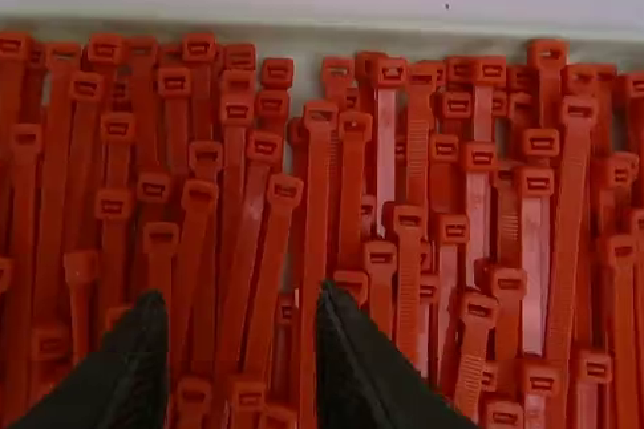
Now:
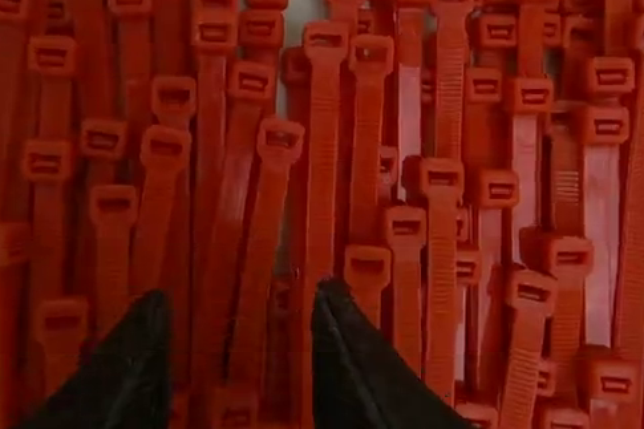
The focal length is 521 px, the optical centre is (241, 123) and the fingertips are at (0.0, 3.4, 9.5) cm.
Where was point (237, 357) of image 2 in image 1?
[250, 354]
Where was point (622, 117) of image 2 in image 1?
[548, 176]
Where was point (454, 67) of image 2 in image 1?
[421, 134]
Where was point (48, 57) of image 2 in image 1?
[114, 128]
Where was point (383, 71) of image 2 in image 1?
[363, 139]
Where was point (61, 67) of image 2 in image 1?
[124, 135]
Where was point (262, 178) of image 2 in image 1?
[271, 220]
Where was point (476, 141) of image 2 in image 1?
[437, 192]
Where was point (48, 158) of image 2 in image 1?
[113, 203]
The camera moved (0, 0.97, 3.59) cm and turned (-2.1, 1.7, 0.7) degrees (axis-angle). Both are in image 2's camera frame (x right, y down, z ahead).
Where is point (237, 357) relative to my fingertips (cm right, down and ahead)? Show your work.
In image 1: (250, 354)
Lens distortion: small, but the shift is too small to rely on once the turn is undone
Depth ≈ 10.2 cm
Right of the camera = (x - centre x) * depth / focal length = (237 - 241) * 10.2 / 521 = -0.1 cm
Down from the camera = (y - centre y) * depth / focal length = (357 - 123) * 10.2 / 521 = 4.6 cm
From the fingertips = (right, down, depth) - fingertips = (-0.1, 4.6, 10.2) - (0.0, 3.4, 9.5) = (-0.1, 1.2, 0.7) cm
Would the fingertips close on that exact spot? maybe
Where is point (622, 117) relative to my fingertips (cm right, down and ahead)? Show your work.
In image 1: (548, 176)
Lens distortion: small
With the camera's turn undone = (548, 176) rotated by (2.1, -1.7, -0.7) degrees = (527, 152)
Disparity in x = 527 - 622 = -95 px
Pixels from centre = 527 - 241 = 286 px
Depth = (focal length * move right - pixels from centre * move ahead) / disparity = (521 * 0 - 286 * 3.59) / (-95) = (0 - 1026.74) / (-95) = -1026.74 / (-95) = 10.8 cm
Right of the camera = (x - centre x) * depth / focal length = (622 - 241) * 10.8 / 521 = 7.9 cm
Down from the camera = (y - centre y) * depth / focal length = (117 - 123) * 10.8 / 521 = -0.1 cm
From the fingertips = (right, down, depth) - fingertips = (7.9, -0.1, 10.8) - (0.0, 3.4, 9.5) = (7.9, -3.5, 1.3) cm
Would the fingertips close on that exact spot? no
